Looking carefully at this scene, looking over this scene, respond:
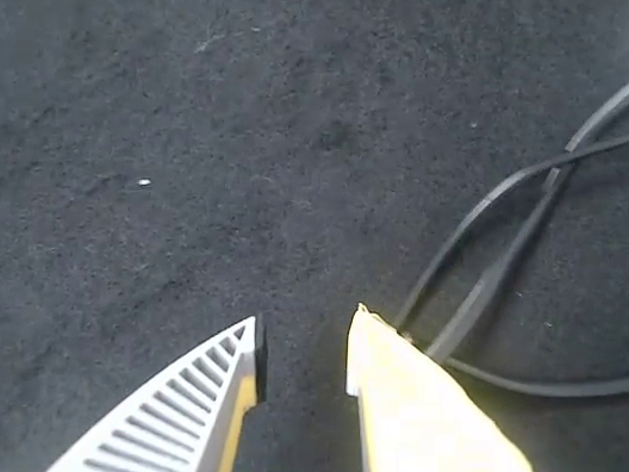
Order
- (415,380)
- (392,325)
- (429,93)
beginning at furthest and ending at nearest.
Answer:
(429,93)
(392,325)
(415,380)

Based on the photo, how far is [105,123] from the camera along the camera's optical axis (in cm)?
17.3

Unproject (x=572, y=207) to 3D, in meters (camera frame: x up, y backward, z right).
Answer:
(0.008, -0.163, 0.075)

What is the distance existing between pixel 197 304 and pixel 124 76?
3.19 inches

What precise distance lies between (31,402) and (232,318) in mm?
61

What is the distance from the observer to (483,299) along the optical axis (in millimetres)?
155

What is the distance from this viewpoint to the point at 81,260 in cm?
16.0

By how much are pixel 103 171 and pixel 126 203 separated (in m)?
0.014

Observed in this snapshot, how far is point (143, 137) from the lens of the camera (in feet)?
0.561

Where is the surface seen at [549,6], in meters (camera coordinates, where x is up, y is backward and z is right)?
(0.075, -0.183, 0.077)

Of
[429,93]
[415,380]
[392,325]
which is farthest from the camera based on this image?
[429,93]

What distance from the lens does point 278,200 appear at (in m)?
0.165

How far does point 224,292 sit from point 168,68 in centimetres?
7.8

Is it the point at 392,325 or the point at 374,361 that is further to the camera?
the point at 392,325

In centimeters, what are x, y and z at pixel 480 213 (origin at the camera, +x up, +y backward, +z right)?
(0.6, -16.2, 4.9)

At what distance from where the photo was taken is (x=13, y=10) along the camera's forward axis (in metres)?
0.185

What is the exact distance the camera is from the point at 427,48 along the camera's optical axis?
0.179 m

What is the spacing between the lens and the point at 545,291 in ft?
0.512

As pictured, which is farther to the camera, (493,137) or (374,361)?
(493,137)

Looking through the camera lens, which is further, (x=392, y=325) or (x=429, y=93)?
(x=429, y=93)

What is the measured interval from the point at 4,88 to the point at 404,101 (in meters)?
0.132

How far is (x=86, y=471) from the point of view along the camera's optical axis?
0.081 m
